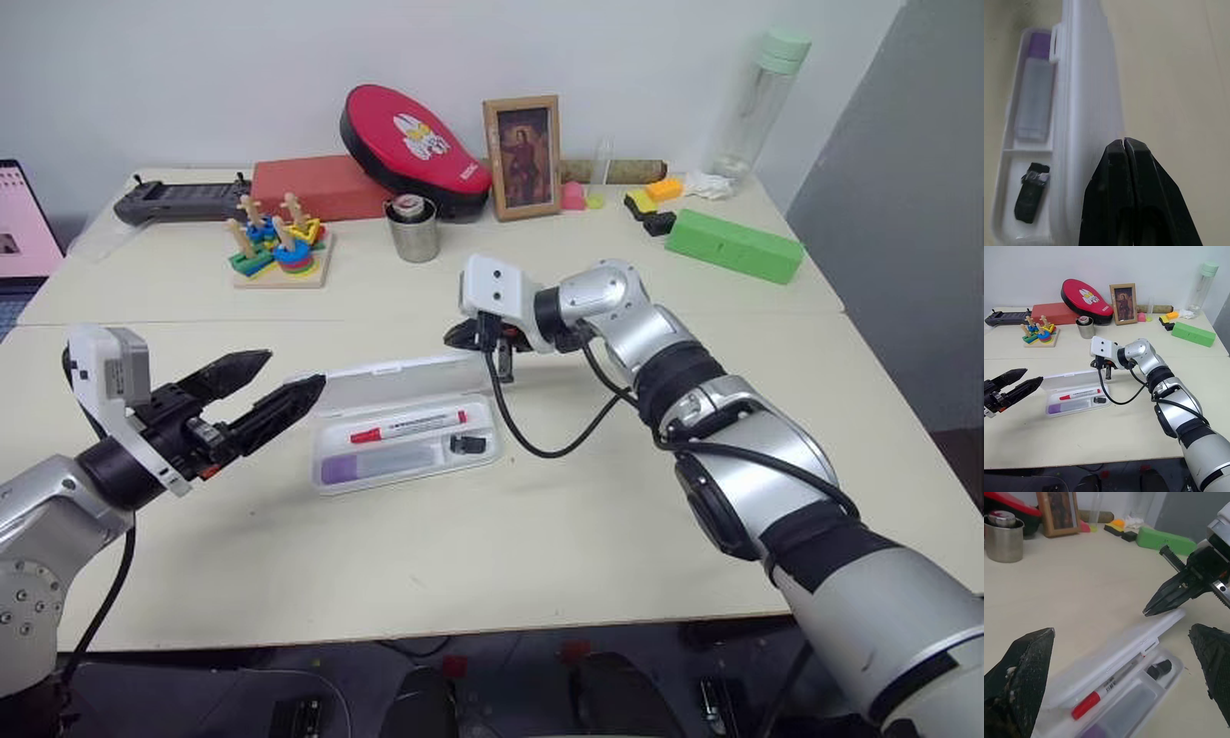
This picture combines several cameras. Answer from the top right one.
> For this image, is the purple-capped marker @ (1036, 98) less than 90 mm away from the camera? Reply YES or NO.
NO.
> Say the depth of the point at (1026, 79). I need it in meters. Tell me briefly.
Seen from the camera, the point at (1026, 79) lies at a depth of 0.194 m.
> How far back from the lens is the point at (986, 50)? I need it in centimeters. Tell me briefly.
In camera coordinates, the point at (986, 50) has a depth of 19.7 cm.
